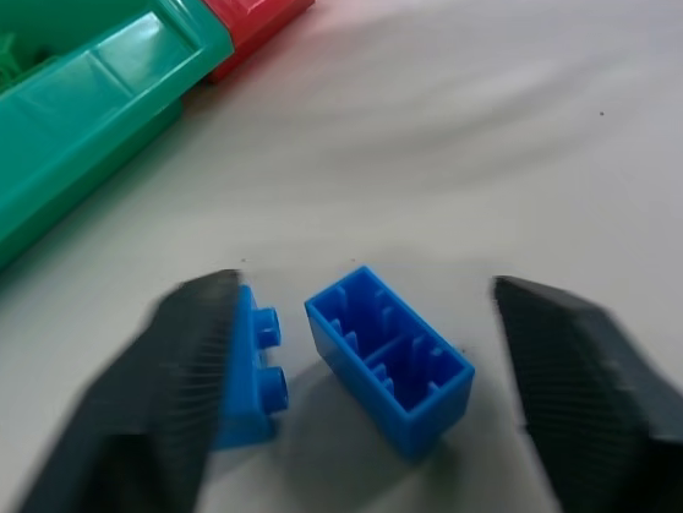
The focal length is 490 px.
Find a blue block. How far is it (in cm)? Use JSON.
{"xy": [410, 380], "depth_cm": 10.2}
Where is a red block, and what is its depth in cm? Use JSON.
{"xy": [255, 0], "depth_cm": 20.0}
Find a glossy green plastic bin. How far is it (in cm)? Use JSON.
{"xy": [116, 38], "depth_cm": 16.3}
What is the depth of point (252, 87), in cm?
21.9
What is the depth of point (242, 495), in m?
0.10
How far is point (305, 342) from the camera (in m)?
0.12
